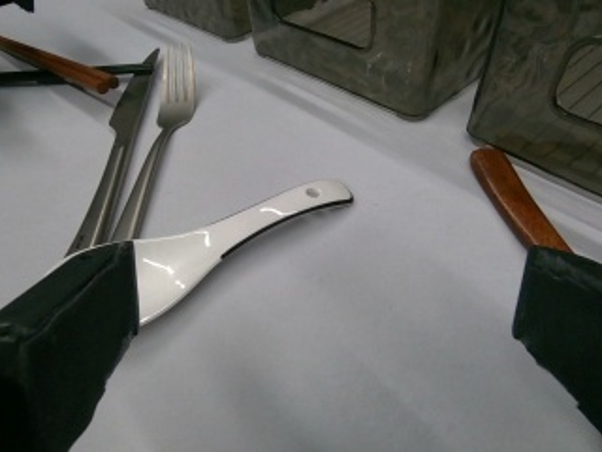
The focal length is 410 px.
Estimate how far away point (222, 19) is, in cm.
31.2
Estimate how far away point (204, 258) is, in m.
0.165
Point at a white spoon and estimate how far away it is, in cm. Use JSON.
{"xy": [234, 230], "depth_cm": 17.0}
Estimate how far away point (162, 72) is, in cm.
29.9
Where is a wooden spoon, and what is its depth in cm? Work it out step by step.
Location: (510, 198)
Edges: (501, 216), (530, 195)
Size in the image = sqrt((530 - 501)^2 + (216 - 195)^2) = 36 px
Actual size: about 1.6 cm
Depth = focal length * actual size / size in the image = 410 * 1.6 / 36 = 18.2 cm
